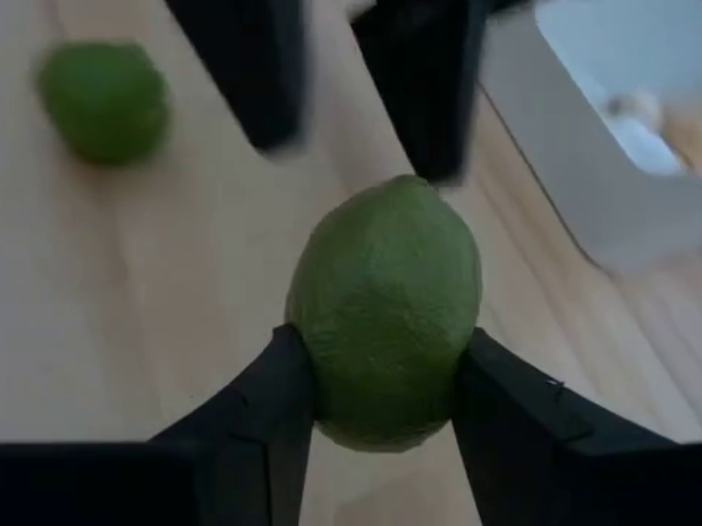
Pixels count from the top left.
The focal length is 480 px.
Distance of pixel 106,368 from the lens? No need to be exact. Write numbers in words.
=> seventeen centimetres
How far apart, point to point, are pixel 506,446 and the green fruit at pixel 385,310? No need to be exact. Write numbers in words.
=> three centimetres
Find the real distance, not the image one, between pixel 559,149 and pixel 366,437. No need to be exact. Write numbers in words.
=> twenty-four centimetres
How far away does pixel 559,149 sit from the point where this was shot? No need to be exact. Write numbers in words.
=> twenty-eight centimetres
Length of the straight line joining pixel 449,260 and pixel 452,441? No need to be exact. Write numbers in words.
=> thirteen centimetres
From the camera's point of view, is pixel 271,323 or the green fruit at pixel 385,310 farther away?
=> pixel 271,323
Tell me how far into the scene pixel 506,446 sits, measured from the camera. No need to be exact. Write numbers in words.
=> seven centimetres
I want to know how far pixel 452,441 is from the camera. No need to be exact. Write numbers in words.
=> twenty centimetres
